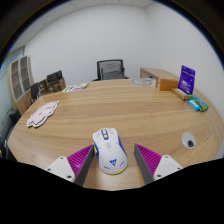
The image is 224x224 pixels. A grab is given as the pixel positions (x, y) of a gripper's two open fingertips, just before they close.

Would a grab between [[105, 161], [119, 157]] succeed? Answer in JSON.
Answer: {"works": false, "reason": "too_narrow"}

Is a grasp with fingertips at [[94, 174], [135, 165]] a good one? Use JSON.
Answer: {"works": false, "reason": "slips"}

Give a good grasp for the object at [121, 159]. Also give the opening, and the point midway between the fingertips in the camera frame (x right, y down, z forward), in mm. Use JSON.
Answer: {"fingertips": [[90, 154], [127, 146]], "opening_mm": 87, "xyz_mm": [-6, 90, 185]}

